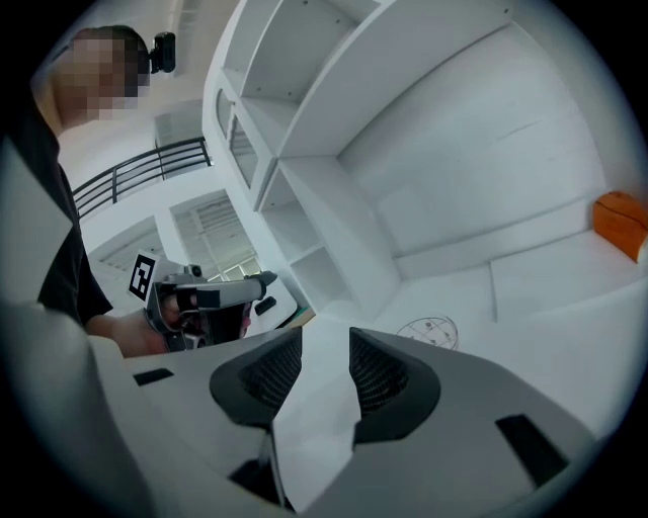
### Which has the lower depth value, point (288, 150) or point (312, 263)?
point (288, 150)

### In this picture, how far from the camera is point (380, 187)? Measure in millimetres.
about 453 millimeters

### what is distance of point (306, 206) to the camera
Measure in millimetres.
about 367 millimeters

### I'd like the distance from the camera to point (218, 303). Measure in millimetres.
about 145 millimeters

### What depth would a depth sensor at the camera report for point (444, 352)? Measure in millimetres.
about 64 millimeters

